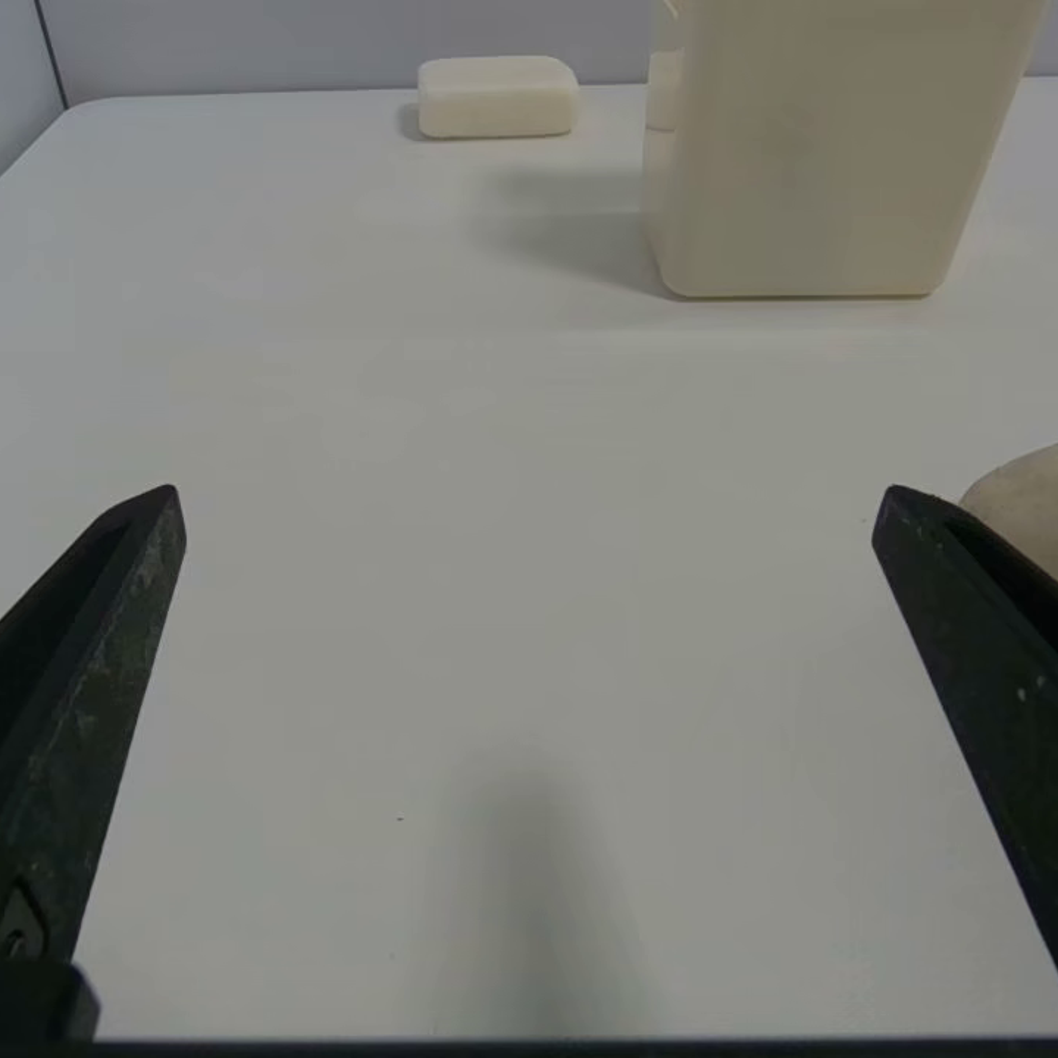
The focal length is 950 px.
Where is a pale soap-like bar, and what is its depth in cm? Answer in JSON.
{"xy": [497, 99], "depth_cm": 50.0}
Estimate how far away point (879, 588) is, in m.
0.259
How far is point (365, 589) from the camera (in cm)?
26.6
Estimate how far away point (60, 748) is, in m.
0.082
